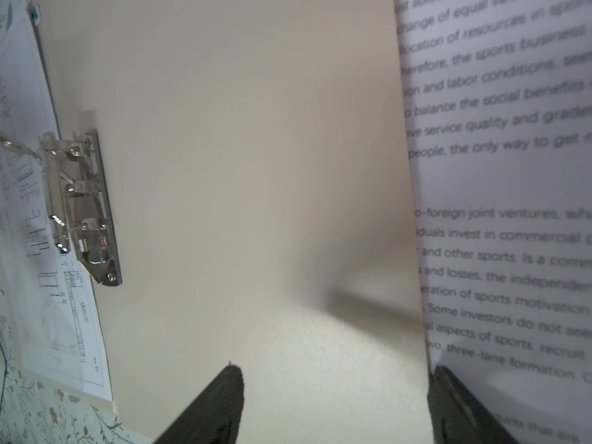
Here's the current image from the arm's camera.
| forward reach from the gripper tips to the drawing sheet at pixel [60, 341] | 5.0 in |
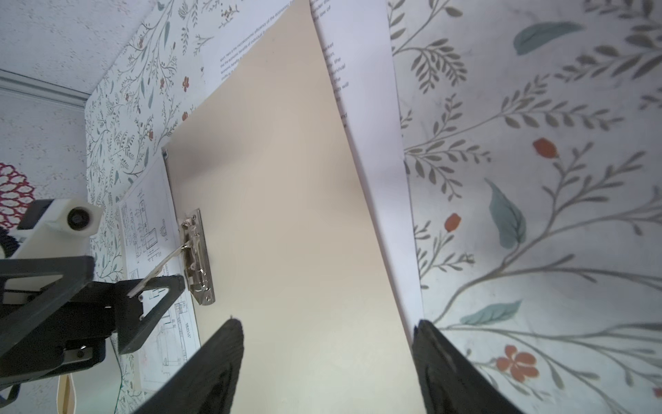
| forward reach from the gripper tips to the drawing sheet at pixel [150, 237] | 9.2 in |
